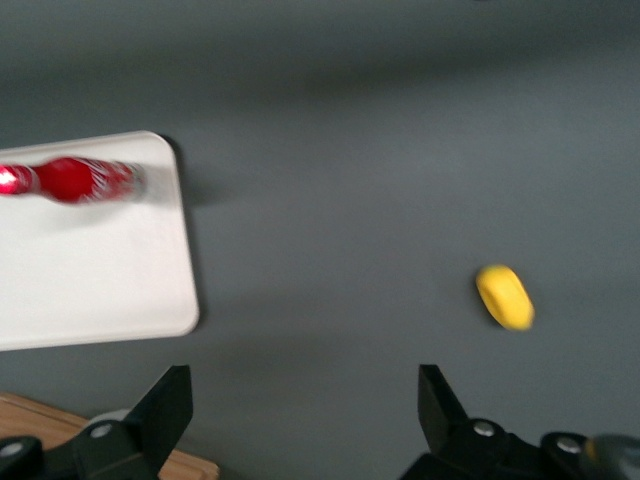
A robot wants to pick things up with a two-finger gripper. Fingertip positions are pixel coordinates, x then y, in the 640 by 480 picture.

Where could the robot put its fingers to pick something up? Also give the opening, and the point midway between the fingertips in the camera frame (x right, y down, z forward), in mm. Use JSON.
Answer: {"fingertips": [[477, 308], [526, 285]], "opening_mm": 66, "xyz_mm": [221, 70, 479]}

